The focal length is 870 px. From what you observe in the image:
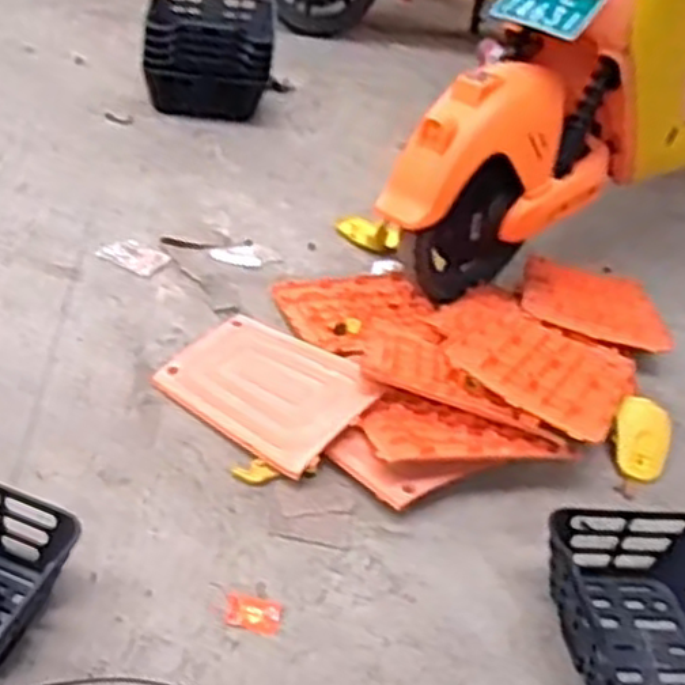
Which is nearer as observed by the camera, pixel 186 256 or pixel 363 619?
pixel 363 619

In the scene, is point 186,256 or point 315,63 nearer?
point 186,256

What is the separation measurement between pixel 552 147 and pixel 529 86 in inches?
4.47

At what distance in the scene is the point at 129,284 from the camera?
1695 mm

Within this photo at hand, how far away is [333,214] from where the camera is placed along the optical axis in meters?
2.076

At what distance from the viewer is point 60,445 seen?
1.324 meters

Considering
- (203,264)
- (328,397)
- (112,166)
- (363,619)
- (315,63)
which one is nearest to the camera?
(363,619)

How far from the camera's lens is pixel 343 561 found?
1.240 meters

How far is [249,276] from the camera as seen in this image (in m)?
1.789

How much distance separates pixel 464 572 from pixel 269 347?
1.696 feet

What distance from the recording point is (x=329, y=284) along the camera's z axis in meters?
1.793

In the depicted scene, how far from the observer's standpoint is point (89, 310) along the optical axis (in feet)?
5.255

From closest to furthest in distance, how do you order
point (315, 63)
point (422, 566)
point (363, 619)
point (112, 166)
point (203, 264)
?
point (363, 619), point (422, 566), point (203, 264), point (112, 166), point (315, 63)

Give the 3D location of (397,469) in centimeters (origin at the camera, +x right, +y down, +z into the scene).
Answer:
(8.1, 19.3, 133.5)

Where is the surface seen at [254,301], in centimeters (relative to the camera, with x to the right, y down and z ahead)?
(-17.2, -7.4, 172.0)

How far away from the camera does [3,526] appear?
3.603 feet

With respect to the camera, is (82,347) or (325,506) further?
(82,347)

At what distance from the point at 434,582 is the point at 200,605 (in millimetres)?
352

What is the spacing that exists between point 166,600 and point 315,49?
2.103 meters

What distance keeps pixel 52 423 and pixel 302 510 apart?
428 mm

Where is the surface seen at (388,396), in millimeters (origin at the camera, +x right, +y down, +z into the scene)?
(70, 92, 1458)

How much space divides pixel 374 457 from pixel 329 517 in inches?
4.61

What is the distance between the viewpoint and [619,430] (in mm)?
1594
